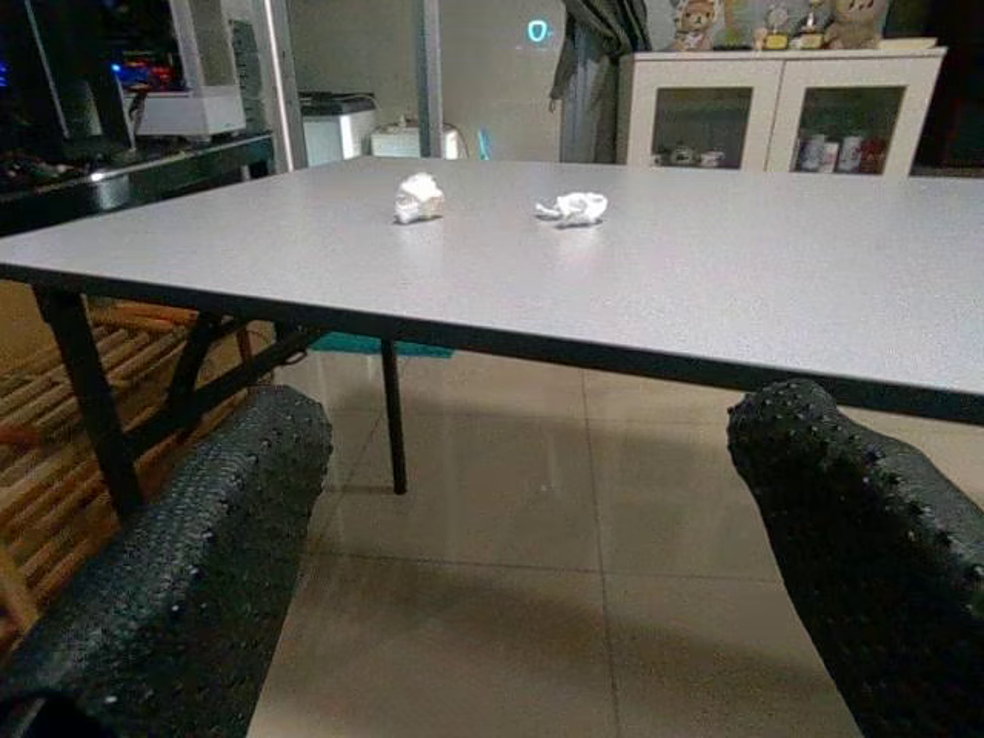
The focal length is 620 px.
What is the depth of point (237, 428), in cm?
8.1
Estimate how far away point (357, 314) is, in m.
0.389
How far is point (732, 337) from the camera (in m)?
0.346
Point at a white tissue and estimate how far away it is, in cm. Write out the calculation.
Pixel: (418, 196)
Endpoints: (395, 198), (443, 198)
Apparent size = 443 - 395 = 48 px
Physical size ≈ 4.8 cm
Depth = focal length * physical size / apparent size = 620 * 4.8 / 48 = 62.0 cm
